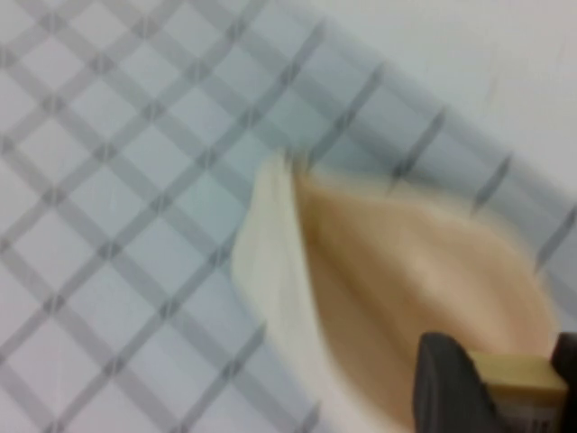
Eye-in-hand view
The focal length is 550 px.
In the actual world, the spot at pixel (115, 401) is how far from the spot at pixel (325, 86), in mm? 253
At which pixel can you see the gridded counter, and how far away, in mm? (108, 180), 364 mm
